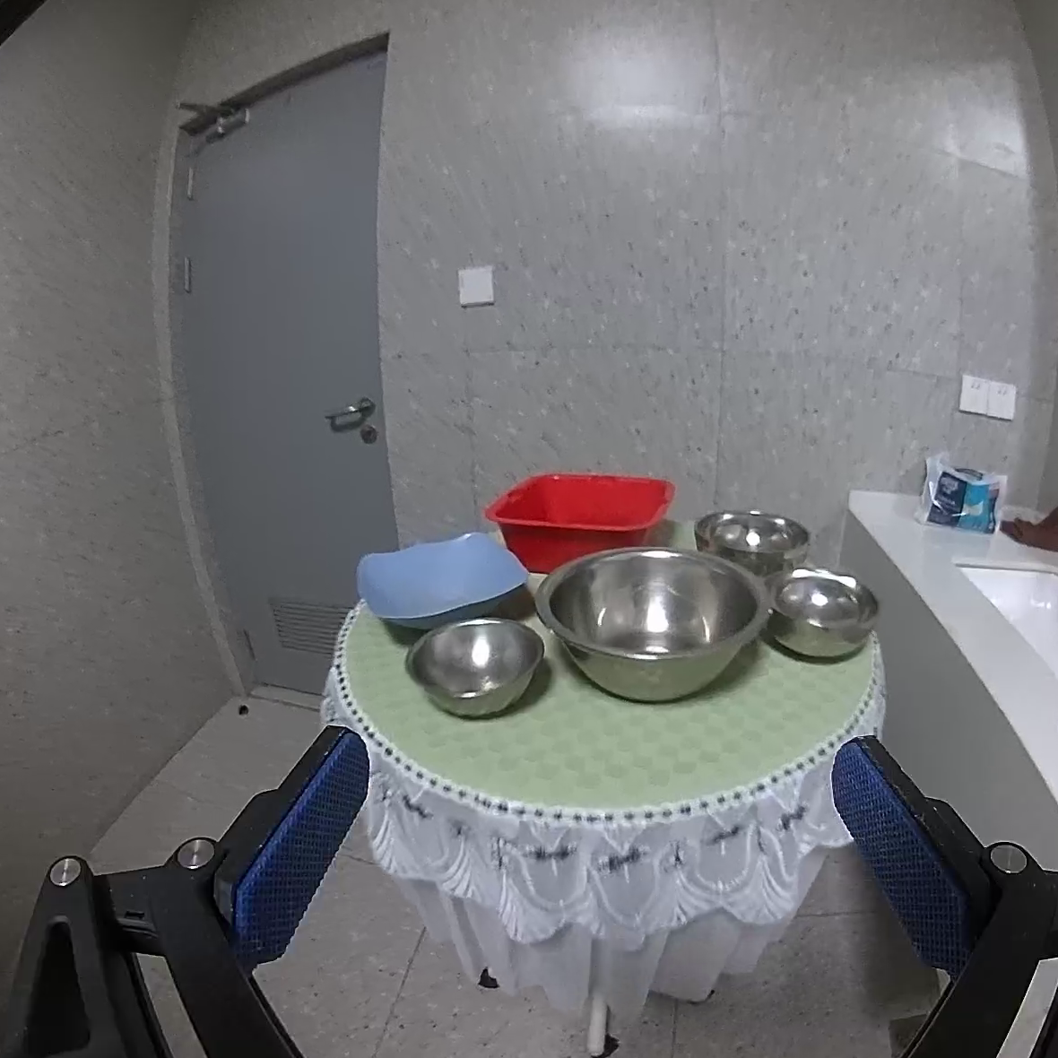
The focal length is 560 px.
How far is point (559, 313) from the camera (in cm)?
116.0
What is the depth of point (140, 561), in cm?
141.0
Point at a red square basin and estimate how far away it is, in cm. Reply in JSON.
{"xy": [581, 508], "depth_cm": 81.1}
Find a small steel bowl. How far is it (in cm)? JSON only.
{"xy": [476, 665], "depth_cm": 48.1}
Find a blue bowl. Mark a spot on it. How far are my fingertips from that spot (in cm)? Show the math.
Where the fingertips would meet: pixel (599, 714), depth ~ 13.1 cm
Blue bowl: pixel (440, 578), depth ~ 61.8 cm
Ahead = object depth - fingertip depth = 61.8 - 13.1 = 48.7 cm
Right of the fingertips ~ -18.3 cm
Down from the fingertips ~ -2.5 cm
Total distance = sqrt(ahead**2 + right**2 + down**2) = sqrt(48.7**2 + (-18.3)**2 + (-2.5)**2) = 52.1 cm
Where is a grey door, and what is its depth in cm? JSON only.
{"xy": [283, 381], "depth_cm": 139.1}
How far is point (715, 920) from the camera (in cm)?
40.8
